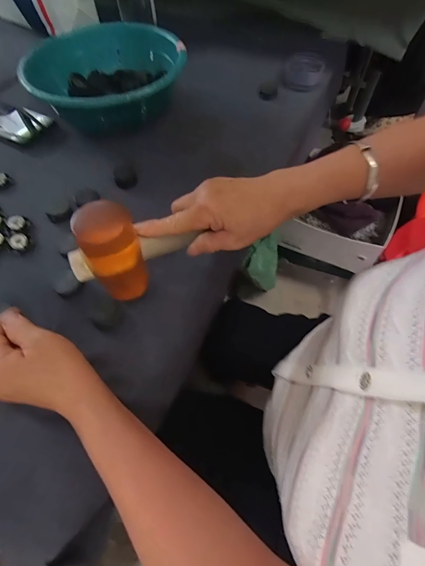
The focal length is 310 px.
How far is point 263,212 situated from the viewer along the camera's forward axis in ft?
0.93

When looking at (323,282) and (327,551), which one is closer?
(327,551)

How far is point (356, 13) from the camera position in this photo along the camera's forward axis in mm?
657

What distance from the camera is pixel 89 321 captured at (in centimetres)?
34.4

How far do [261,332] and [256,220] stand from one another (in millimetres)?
244

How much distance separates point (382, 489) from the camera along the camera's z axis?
168mm

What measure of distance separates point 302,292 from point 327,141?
0.59m

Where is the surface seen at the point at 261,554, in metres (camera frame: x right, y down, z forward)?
(0.038, 0.209, 0.240)

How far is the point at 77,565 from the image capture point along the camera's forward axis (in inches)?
10.42

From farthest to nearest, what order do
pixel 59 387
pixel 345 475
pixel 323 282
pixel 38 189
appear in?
1. pixel 323 282
2. pixel 38 189
3. pixel 59 387
4. pixel 345 475

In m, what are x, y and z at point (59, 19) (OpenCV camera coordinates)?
(-0.366, -0.630, 0.746)

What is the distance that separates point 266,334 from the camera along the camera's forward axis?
0.48 metres

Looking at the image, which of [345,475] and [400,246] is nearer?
[345,475]

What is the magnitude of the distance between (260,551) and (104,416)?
6.30 inches

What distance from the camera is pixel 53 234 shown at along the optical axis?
1.410 ft

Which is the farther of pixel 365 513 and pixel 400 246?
pixel 400 246

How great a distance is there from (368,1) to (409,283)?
0.72m

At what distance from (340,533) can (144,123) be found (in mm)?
564

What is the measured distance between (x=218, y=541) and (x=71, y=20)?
40.68 inches

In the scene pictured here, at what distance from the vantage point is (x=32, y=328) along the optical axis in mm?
278

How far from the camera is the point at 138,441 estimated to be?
26.0cm

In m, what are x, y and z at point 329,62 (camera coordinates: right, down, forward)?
(0.330, -0.626, 0.883)

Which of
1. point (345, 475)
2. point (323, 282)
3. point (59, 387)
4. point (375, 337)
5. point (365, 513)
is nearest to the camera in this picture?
point (365, 513)
